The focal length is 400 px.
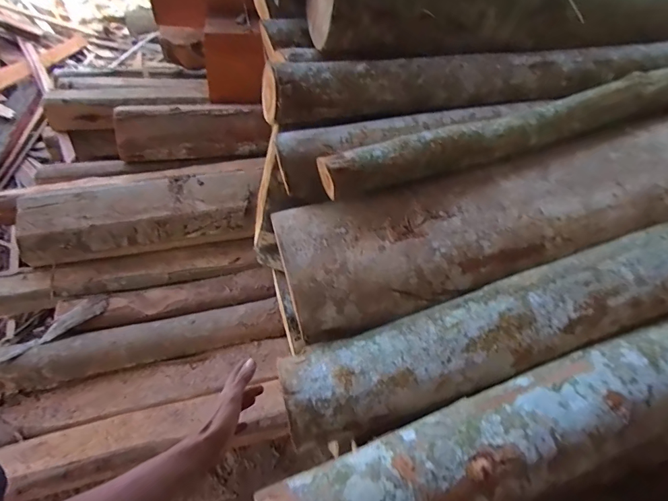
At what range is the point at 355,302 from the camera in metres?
0.658

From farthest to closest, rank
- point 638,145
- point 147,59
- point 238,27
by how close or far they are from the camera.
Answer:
1. point 147,59
2. point 238,27
3. point 638,145

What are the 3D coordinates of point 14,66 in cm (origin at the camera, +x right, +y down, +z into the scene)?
(-176.3, -101.5, 220.4)

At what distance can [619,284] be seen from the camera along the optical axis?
610mm

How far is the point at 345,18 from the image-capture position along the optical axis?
72.7cm

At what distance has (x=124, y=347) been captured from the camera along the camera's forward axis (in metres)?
1.039

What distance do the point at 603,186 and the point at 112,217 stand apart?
1.150 meters

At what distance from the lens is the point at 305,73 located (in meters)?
0.734

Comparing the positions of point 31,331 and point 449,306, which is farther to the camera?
point 31,331

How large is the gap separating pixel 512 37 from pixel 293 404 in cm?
83.2

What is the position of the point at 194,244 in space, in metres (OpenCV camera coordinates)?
(-0.409, -0.018, 1.176)

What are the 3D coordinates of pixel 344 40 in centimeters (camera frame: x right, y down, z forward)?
(1.9, -39.9, 76.3)

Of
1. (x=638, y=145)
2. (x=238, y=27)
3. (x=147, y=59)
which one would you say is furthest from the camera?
(x=147, y=59)

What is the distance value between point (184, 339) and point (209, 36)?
93.1 centimetres

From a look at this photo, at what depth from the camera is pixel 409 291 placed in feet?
2.176

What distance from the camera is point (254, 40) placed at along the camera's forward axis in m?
1.322

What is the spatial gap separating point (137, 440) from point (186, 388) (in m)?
0.149

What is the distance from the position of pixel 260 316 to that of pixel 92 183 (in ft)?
2.584

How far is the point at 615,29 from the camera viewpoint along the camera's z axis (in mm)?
961

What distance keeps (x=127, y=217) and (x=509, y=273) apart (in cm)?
98.2

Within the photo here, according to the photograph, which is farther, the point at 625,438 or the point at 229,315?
the point at 229,315

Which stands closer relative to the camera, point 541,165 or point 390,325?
point 390,325

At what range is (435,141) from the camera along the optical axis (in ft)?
2.262
